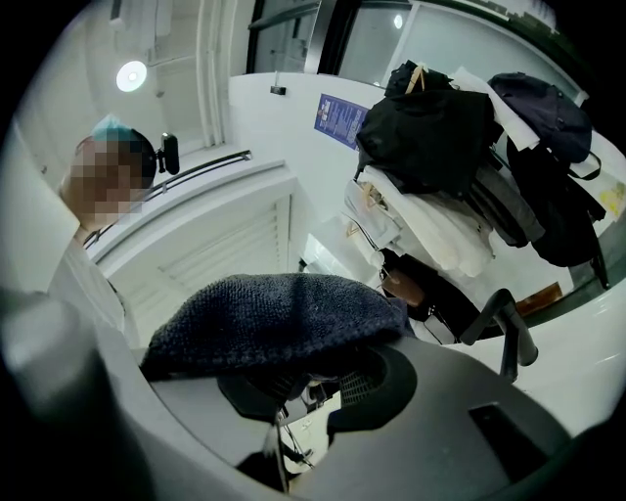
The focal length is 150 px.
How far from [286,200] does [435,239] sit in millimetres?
1836

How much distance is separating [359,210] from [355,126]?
0.61 metres

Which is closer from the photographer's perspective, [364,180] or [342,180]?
[364,180]

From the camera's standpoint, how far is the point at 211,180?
4.041 feet

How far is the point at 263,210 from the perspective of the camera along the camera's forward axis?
6.818ft

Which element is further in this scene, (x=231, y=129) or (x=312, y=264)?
(x=231, y=129)

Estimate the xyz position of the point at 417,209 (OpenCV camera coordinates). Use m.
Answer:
(0.387, -0.153, 0.516)

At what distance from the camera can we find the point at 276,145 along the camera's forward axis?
1585 millimetres

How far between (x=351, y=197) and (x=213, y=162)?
2317mm

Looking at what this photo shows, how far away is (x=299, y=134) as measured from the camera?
122.9 cm

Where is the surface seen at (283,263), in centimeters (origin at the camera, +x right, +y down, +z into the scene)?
(-88.2, 37.2, 349.8)

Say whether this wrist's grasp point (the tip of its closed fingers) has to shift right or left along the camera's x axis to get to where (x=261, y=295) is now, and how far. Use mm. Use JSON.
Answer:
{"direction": "left", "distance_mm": 29}

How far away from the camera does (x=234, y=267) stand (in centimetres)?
246.4

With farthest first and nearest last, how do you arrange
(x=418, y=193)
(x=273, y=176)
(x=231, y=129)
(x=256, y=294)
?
(x=231, y=129) > (x=273, y=176) > (x=418, y=193) > (x=256, y=294)

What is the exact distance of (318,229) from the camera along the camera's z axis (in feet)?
4.43

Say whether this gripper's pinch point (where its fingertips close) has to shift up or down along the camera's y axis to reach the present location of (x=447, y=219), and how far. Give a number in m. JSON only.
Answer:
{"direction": "up", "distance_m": 0.167}

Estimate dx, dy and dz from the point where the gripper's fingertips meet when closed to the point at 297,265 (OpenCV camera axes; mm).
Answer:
(-544, 385, 3582)

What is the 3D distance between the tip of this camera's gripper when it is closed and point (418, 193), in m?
0.61

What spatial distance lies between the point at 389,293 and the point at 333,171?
1.07 m

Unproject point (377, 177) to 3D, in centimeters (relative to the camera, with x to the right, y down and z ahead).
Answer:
(26.2, -32.4, 61.3)

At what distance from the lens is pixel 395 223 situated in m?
0.70

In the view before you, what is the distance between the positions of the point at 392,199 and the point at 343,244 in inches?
29.50

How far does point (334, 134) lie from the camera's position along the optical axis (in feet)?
3.22

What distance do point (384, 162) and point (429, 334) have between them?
1.22 metres

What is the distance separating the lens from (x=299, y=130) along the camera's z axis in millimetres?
1198

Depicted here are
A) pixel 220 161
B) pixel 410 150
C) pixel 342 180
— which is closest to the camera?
pixel 410 150
